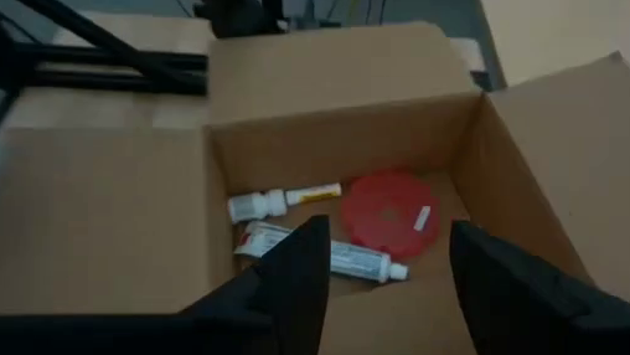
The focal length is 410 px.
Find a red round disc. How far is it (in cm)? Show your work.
Location: (391, 204)
Edges: (341, 215), (438, 215)
Span in the image = 438 - 341 = 97 px
Actual span ≈ 12.4 cm
Distance = focal length · actual span / span in the image = 410 · 12.4 / 97 = 52.4 cm
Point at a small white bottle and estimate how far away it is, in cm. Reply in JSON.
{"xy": [249, 206], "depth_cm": 50.1}
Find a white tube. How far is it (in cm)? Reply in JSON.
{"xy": [360, 262], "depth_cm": 46.4}
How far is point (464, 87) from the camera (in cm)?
47.1
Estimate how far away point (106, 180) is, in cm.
35.0
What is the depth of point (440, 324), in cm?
45.8
